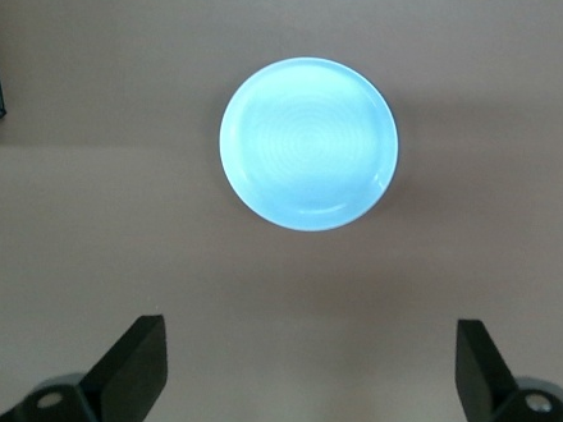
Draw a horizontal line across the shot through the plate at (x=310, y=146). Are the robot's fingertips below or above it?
below
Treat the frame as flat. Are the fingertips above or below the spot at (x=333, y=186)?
below
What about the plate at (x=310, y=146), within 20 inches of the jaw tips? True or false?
true
